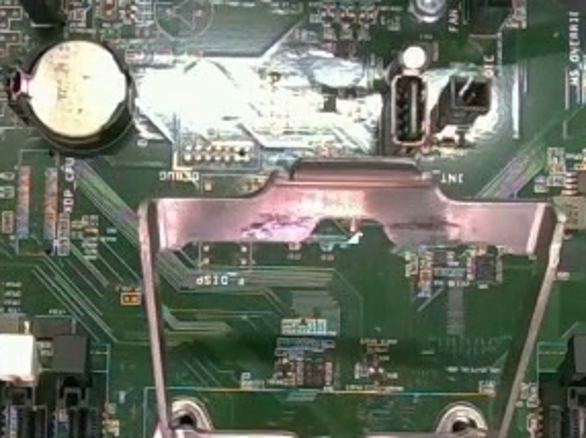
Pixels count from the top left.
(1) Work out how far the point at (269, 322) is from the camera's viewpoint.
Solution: Around 6.5 inches
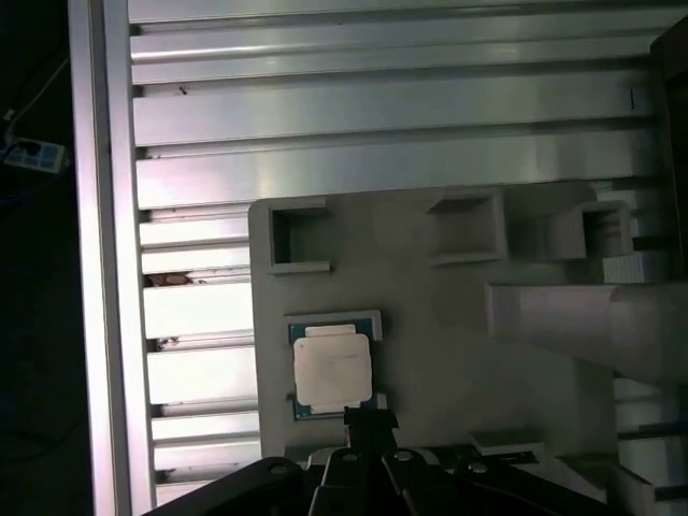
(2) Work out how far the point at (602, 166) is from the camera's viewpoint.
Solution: Around 10.7 inches
